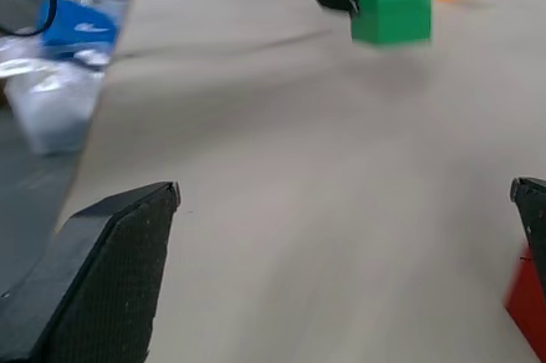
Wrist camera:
lens-to-green block located at [402, 24] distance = 28 centimeters
the green block located at [402, 24] grasp width = 2 centimeters
the green block located at [402, 24] major axis length = 5 centimeters
